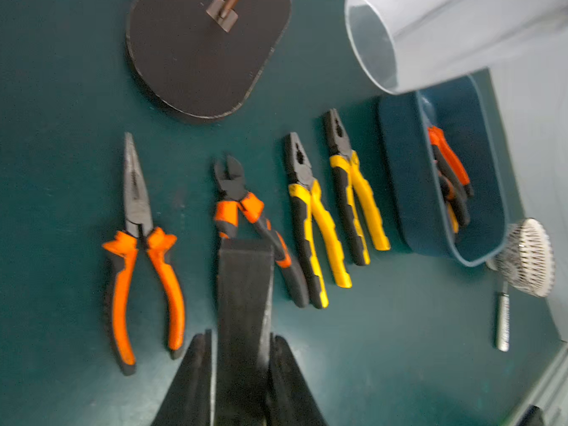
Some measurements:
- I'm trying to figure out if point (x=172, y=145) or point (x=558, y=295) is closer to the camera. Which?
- point (x=172, y=145)
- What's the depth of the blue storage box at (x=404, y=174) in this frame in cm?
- 39.2 cm
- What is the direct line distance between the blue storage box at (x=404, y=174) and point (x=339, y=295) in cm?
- 16.9 cm
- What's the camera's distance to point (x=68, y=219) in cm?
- 18.7 cm
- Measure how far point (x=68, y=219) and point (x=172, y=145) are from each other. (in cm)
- 9.8 cm
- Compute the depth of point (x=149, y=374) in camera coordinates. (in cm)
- 21.6 cm
